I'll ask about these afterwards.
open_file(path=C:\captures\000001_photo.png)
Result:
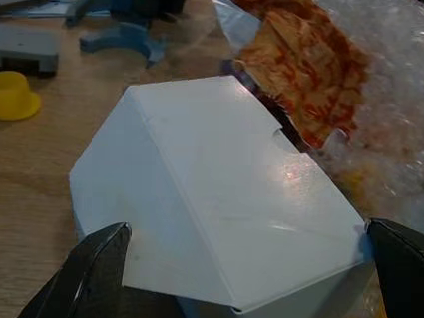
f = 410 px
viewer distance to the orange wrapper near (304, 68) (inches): 7.5
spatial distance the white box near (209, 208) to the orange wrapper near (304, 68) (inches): 4.3
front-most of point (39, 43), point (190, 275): point (190, 275)
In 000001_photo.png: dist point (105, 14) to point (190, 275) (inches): 11.3
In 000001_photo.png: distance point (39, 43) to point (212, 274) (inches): 9.3
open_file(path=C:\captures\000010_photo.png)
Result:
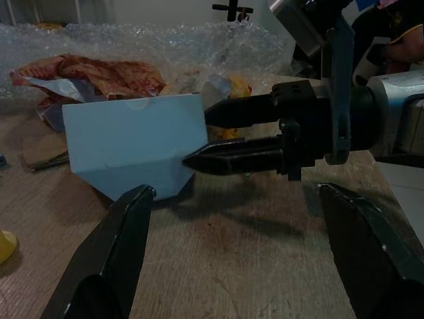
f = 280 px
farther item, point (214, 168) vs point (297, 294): point (214, 168)
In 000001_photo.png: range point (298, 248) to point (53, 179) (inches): 5.5
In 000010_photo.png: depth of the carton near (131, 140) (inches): 7.8
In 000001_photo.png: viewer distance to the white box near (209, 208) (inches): 4.2
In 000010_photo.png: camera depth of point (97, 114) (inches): 7.7
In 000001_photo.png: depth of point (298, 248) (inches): 4.0
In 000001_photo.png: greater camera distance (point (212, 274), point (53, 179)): point (53, 179)
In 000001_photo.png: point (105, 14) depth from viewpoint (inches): 13.0
